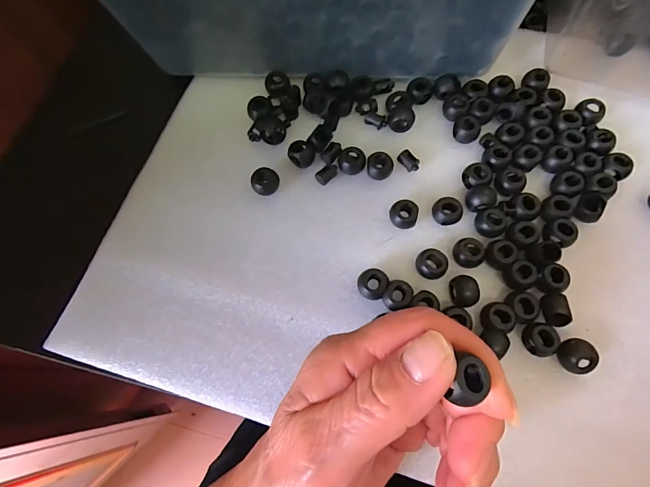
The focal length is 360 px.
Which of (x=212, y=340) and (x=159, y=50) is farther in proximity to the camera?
(x=159, y=50)

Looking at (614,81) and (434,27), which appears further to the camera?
(614,81)

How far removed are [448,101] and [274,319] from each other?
0.20m

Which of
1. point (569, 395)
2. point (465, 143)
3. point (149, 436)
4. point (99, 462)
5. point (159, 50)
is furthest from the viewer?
point (149, 436)

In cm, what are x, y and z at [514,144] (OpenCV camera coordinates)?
(13.4, -7.0, 25.6)

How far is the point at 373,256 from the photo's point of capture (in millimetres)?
238

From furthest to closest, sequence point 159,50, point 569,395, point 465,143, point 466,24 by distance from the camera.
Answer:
1. point 159,50
2. point 465,143
3. point 466,24
4. point 569,395

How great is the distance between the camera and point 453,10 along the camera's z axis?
222 millimetres

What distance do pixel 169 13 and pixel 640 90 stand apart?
14.39 inches

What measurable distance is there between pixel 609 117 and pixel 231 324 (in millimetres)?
307

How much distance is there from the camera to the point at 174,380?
0.22 m

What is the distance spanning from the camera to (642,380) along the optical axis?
20.6 cm

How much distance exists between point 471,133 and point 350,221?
0.11 meters

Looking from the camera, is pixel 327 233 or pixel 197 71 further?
pixel 197 71

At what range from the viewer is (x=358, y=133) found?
0.27 m

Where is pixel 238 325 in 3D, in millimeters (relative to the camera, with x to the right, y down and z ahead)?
(-55, 52, 228)

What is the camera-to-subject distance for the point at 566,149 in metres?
0.25

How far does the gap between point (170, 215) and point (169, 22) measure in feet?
0.51

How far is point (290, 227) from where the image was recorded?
0.822ft

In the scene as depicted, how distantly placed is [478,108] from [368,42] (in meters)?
0.09

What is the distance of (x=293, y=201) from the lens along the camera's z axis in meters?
0.26

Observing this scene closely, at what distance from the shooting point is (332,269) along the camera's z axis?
23.5 centimetres

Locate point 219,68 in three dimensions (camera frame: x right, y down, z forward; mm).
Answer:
(-92, -152, 315)
